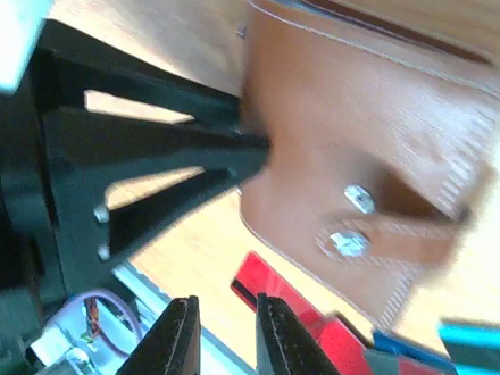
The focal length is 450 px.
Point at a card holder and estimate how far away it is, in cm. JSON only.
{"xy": [381, 116], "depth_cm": 11.8}
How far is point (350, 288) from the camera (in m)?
0.162
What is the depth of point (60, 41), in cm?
13.8
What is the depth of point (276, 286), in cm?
23.4
